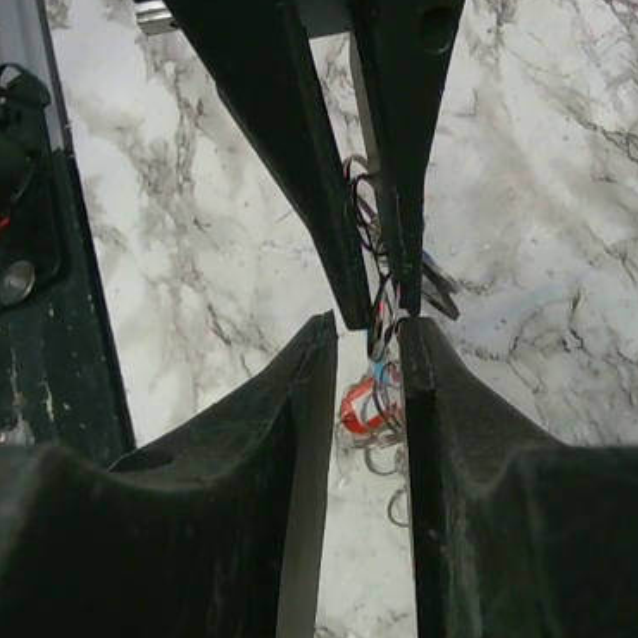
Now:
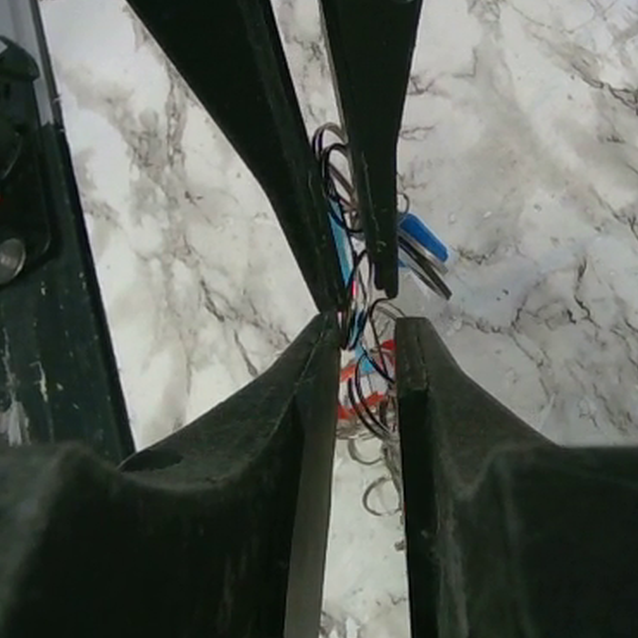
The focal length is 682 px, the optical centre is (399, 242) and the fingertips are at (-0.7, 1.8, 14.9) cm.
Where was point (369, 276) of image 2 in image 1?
[394, 296]
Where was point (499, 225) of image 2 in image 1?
[497, 257]
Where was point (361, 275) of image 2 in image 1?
[387, 294]
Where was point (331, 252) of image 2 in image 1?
[361, 273]
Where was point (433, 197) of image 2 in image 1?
[435, 229]
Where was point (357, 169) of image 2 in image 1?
[387, 198]
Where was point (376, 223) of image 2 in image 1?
[404, 247]
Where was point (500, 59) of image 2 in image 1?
[500, 100]
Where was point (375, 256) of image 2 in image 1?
[400, 277]
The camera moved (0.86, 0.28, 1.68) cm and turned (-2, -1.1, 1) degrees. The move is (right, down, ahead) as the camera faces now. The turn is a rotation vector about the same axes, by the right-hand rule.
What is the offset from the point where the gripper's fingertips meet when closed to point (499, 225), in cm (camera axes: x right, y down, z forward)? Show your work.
Same point in image 1: (497, 257)
Lens distortion: small, but there's too little parallax to triangulate reliably
Estimated depth ≈ 31.8 cm
Right of the camera = (x - centre x) * depth / focal length = (499 - 399) * 31.8 / 682 = 4.7 cm
Down from the camera = (y - centre y) * depth / focal length = (225 - 242) * 31.8 / 682 = -0.8 cm
From the fingertips = (right, down, depth) - fingertips = (4.7, -0.8, 31.8) - (-0.7, 1.8, 14.9) = (5.4, -2.6, 16.9) cm
If I closed now, would that point be between the fingertips? no
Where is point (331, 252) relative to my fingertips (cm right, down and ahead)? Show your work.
Same point in image 1: (361, 273)
Lens distortion: small
Without the rotation = (361, 273) rotated by (2, 1.1, -1) degrees = (374, 250)
Shift in x = 374 - 331 = 43 px
Pixels from centre = 374 - 399 = -25 px
Depth = (focal length * move right - pixels from centre * move ahead) / shift = (682 * 0.86 - (-25) * 1.68) / 43 = (586.52 - (-42)) / 43 = 628.52 / 43 = 14.6 cm
Right of the camera = (x - centre x) * depth / focal length = (331 - 399) * 14.6 / 682 = -1.5 cm
Down from the camera = (y - centre y) * depth / focal length = (252 - 242) * 14.6 / 682 = 0.2 cm
From the fingertips = (right, down, depth) - fingertips = (-1.5, 0.2, 14.6) - (-0.7, 1.8, 14.9) = (-0.8, -1.6, -0.3) cm
If I closed now, would that point be between the fingertips? maybe
